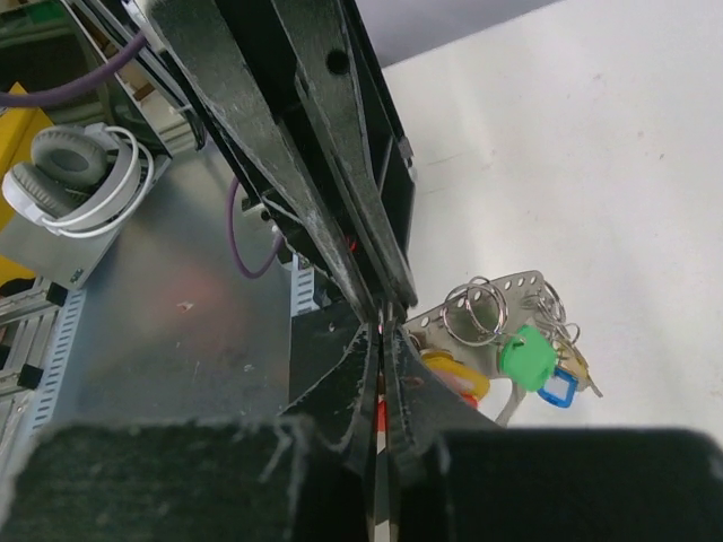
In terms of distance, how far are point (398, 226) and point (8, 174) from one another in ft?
2.443

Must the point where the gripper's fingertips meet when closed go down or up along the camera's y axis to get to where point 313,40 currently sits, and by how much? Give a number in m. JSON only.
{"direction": "up", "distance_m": 0.092}

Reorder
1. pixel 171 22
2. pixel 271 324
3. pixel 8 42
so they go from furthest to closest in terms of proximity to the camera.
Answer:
pixel 8 42 → pixel 271 324 → pixel 171 22

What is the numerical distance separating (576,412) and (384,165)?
281 millimetres

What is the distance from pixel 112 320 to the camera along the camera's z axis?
65.1cm

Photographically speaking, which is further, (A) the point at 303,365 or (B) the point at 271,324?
(B) the point at 271,324

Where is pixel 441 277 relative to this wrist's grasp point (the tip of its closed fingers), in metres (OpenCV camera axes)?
(0.072, -0.013, 0.331)

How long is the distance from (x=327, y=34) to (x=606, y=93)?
0.466 meters

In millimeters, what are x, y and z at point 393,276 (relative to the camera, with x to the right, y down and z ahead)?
(10, 2, 151)

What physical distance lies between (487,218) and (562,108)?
0.159 m

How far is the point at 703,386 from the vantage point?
1.129 ft

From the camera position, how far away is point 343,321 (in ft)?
1.644

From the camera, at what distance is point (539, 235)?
1.509 ft

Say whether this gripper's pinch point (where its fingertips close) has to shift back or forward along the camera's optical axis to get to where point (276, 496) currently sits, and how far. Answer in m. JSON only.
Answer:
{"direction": "back", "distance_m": 0.118}

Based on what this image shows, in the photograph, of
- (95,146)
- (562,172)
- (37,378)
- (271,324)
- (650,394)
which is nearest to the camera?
(650,394)

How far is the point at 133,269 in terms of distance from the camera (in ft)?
2.253

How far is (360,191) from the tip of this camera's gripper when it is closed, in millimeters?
44

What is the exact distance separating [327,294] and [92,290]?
383mm

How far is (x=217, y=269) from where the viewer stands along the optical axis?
2.029ft

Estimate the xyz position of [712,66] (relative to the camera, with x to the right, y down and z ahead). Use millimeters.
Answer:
(358, -209, 476)

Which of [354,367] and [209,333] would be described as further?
[209,333]

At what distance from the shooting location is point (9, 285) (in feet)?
7.246

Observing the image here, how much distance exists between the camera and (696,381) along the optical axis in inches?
13.68

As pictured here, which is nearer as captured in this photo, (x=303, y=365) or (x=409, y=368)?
(x=409, y=368)

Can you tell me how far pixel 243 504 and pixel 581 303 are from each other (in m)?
0.429

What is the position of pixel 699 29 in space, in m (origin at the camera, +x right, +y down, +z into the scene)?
(0.365, -0.260, 0.504)

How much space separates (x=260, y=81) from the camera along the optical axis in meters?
0.166
